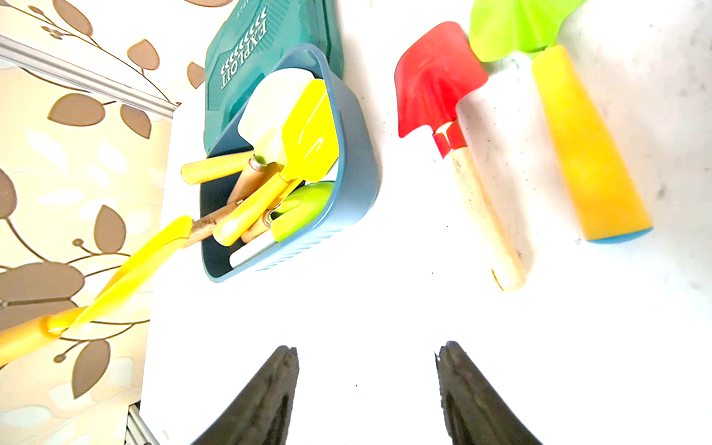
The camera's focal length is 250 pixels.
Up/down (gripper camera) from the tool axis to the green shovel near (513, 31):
Up.
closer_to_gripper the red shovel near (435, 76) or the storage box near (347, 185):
The storage box.
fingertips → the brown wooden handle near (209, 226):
25.6cm.
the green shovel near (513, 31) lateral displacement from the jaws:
Right 9.5cm.
